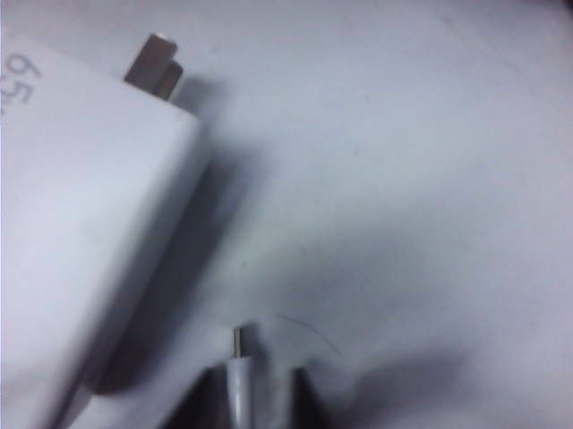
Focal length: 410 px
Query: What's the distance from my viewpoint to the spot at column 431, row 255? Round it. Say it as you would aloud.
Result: Twelve centimetres.
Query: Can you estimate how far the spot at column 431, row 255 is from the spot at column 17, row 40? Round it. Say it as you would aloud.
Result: Eleven centimetres.
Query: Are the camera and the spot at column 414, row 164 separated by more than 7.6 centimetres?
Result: Yes.
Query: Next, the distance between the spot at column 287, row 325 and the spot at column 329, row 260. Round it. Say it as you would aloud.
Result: Two centimetres.
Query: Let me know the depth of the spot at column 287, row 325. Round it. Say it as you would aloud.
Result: Eleven centimetres.
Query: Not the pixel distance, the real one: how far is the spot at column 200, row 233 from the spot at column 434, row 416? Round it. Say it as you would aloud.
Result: Eight centimetres.
